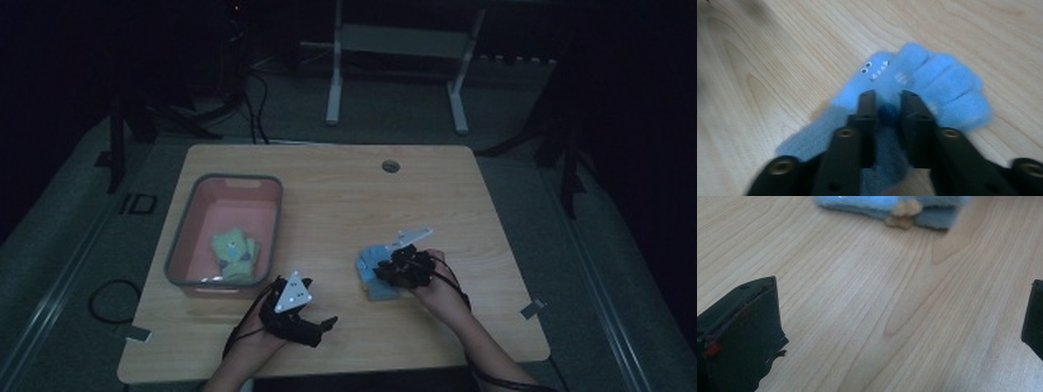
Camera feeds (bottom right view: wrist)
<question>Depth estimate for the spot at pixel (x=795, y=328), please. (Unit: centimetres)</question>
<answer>14.6cm</answer>
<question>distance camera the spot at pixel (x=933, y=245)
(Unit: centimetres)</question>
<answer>18.0cm</answer>
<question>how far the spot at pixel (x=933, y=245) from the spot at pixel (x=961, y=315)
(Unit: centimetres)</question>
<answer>5.4cm</answer>
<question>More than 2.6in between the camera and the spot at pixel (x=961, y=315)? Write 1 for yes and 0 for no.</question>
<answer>1</answer>
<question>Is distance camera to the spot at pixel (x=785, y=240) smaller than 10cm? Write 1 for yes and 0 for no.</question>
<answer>0</answer>
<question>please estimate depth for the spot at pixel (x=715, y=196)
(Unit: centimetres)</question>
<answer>21.6cm</answer>
